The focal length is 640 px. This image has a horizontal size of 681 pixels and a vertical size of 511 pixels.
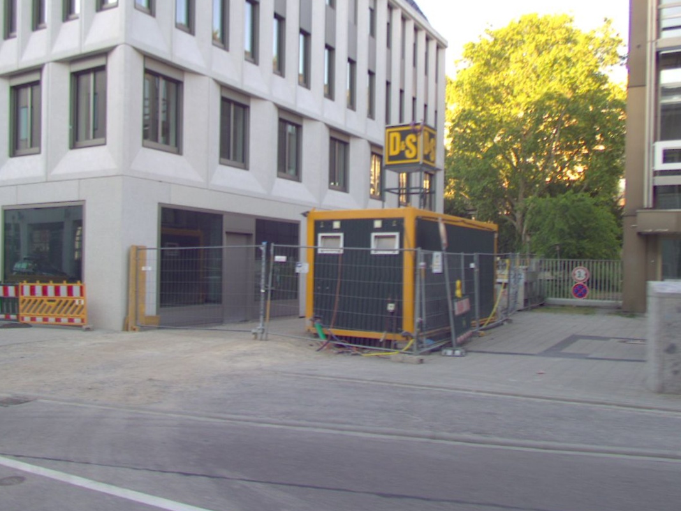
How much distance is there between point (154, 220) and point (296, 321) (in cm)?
595

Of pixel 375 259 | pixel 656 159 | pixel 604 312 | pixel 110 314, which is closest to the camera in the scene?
pixel 375 259

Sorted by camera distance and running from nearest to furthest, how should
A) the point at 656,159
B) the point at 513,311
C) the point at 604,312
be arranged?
1. the point at 656,159
2. the point at 513,311
3. the point at 604,312

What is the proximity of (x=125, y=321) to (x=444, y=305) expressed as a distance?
724cm

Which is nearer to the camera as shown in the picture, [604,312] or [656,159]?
[656,159]

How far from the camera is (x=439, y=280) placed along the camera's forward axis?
41.0 ft

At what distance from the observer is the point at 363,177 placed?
25363mm

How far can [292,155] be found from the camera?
21907 mm

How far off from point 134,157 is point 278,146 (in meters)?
6.38

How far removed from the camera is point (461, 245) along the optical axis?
15349 mm

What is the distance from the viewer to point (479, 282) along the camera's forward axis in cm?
1566

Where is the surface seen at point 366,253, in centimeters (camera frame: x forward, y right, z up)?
(1295, 51, 4)

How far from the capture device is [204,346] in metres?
12.3

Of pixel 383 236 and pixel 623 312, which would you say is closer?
pixel 383 236

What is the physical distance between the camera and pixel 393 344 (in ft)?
44.0

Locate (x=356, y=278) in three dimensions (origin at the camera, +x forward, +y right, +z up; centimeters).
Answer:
(1331, 33, -47)

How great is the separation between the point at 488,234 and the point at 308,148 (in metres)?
7.60

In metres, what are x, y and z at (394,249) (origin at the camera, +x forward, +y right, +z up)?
(13.01, 1.08, 0.11)

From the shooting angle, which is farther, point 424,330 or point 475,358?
point 424,330

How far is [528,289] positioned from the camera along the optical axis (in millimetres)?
22446

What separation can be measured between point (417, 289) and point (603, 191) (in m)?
43.7

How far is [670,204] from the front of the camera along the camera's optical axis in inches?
924

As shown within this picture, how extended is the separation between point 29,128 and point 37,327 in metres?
5.30
